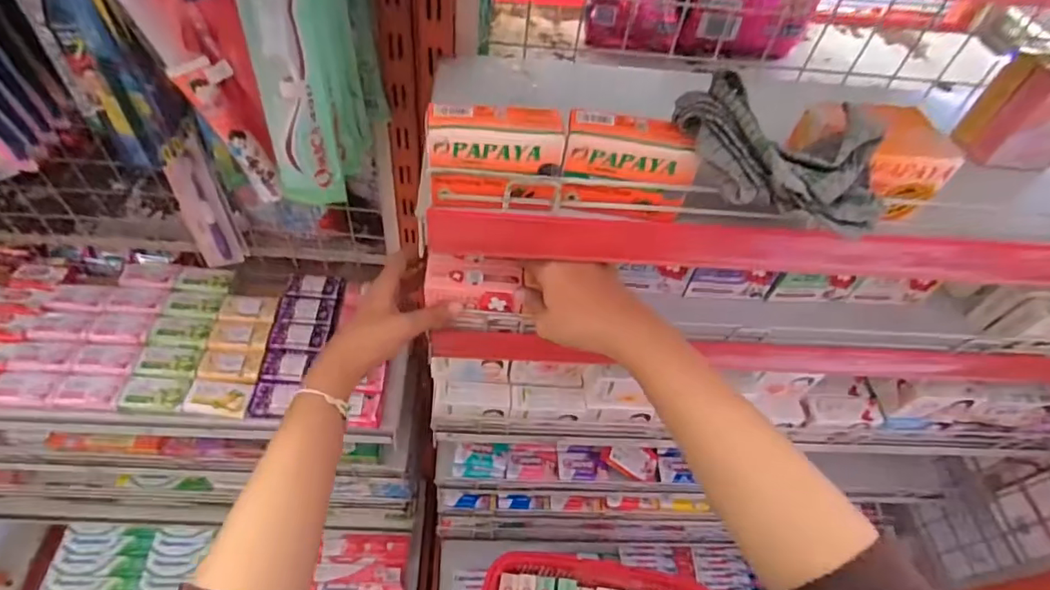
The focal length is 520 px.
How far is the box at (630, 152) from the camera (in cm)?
36.6
